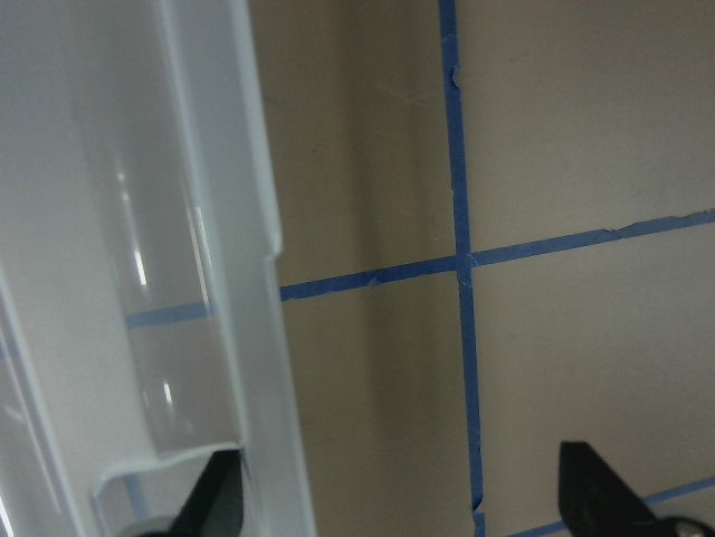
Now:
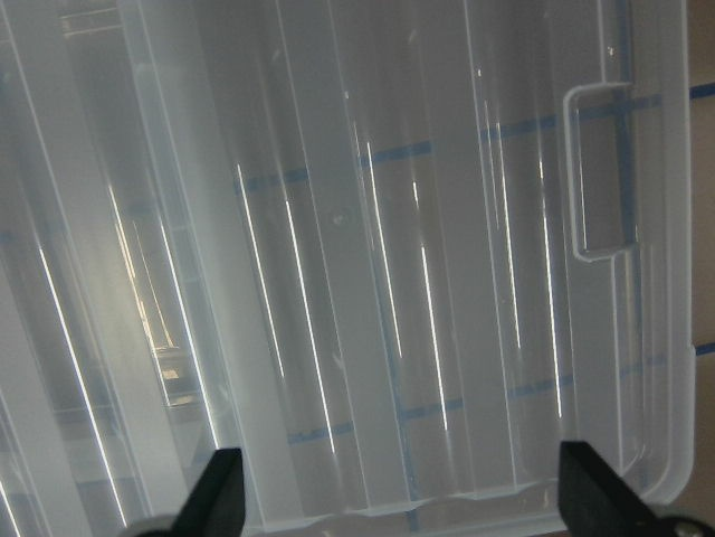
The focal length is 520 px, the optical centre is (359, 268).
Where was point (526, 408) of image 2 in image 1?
out of view
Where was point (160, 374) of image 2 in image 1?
out of view
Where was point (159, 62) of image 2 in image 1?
out of view
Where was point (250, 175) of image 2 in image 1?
out of view
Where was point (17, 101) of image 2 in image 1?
out of view
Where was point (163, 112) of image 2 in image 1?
out of view
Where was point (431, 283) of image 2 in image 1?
hidden
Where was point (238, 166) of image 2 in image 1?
out of view
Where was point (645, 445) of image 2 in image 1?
out of view
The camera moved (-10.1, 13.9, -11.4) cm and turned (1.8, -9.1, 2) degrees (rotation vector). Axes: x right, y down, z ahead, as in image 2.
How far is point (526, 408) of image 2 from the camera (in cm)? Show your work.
Same point in image 1: out of view, so can't triangulate
Depth ~ 50.1 cm
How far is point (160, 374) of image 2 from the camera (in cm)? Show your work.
Same point in image 1: out of view, so can't triangulate
Depth ~ 46.3 cm
